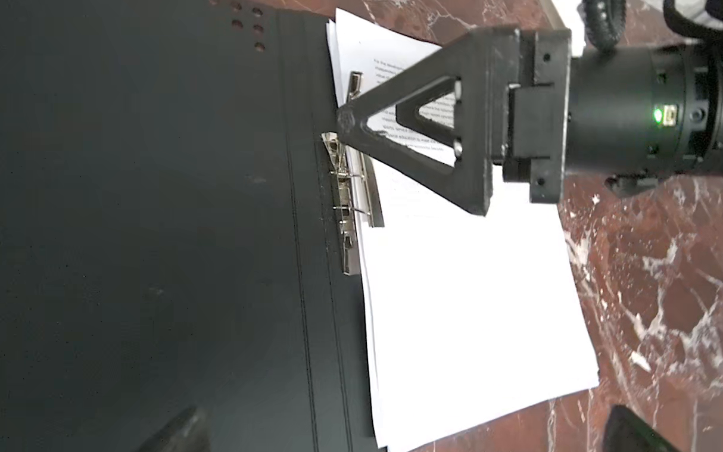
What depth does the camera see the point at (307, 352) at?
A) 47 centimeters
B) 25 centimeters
B
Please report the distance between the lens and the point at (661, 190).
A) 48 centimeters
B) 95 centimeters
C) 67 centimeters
A
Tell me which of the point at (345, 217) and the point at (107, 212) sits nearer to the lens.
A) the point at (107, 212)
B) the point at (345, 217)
A
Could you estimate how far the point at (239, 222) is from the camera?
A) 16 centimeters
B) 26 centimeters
B
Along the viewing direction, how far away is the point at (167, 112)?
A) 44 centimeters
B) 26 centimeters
B
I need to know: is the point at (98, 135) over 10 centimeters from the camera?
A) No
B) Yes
B
